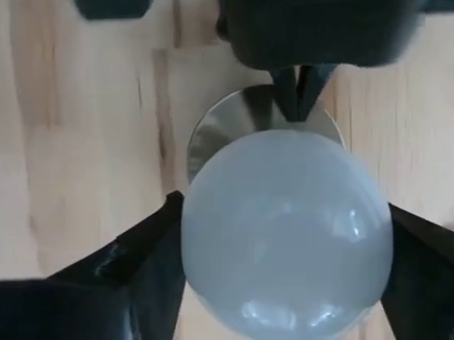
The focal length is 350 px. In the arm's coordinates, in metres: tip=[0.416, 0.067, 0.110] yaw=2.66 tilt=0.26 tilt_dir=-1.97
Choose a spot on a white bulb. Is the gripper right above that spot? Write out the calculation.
White bulb: at (286, 222)
Spot straight below the gripper: (276, 210)
Error right in the picture ≈ 0.001 m
Error up in the picture ≈ 0.005 m (as if seen from straight overhead; perspective puts the point's pixel below the landing spot)
Picture right, in the arm's axes = (cos(yaw), sin(yaw)) = (cos(2.66), sin(2.66)) = (-0.886, 0.463)
Picture up, in the arm's axes = (-sin(yaw), cos(yaw)) = (-0.463, -0.886)
Move = error right × picture right + error up × picture up = 0.001 × (-0.886, 0.463) + 0.005 × (-0.463, -0.886) = (-0.003, -0.004) m
Goal = tip + move = (0.416, 0.067) + (-0.003, -0.004) = (0.413, 0.063) m
Distance to move = √((-0.003)² + (-0.004)²) = 0.005 m
Lined up (within 0.02 m)? 0.005 < 0.02, so yes
